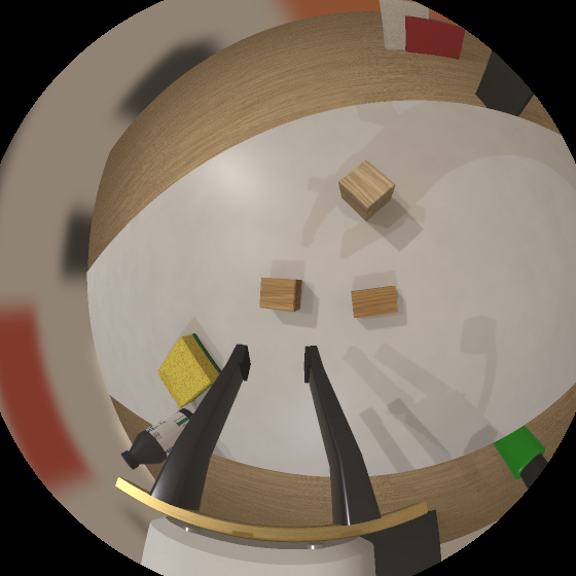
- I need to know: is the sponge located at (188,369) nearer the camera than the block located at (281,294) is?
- No.
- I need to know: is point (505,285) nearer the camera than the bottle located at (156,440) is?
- Yes.
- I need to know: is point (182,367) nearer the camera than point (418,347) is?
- No.
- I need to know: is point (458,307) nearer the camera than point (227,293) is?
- Yes.
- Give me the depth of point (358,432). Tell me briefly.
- Judging by eye, point (358,432) is 17.9 centimeters from the camera.
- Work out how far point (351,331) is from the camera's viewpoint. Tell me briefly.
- Along the camera's viewing axis, point (351,331) is 18.5 centimeters out.
